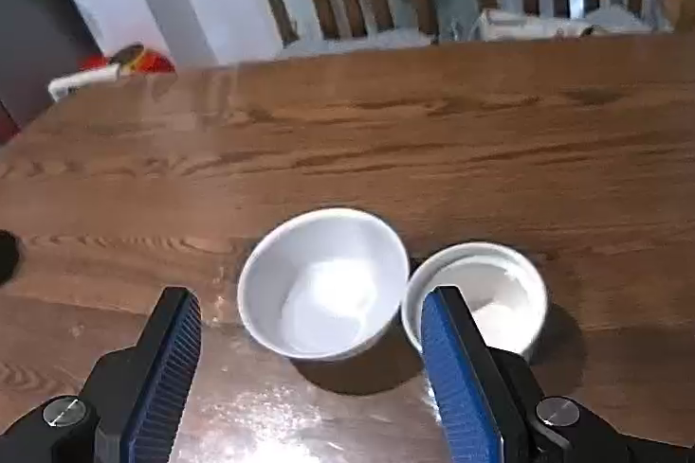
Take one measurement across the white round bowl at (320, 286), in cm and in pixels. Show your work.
Real size ~ 10.8 cm
Opposite edges: (322, 209), (322, 360)
Size in the image = 360 - 209 = 151 px
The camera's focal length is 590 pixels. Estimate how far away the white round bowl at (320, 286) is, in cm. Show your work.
Distance = focal length * real size / size in the image = 590 * 10.8 / 151 = 42.2 cm
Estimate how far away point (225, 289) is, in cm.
45.7
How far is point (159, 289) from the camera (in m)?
0.474
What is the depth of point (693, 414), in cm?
27.9
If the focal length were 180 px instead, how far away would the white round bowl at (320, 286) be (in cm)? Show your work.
Distance = focal length * real size / size in the image = 180 * 10.8 / 151 = 12.9 cm
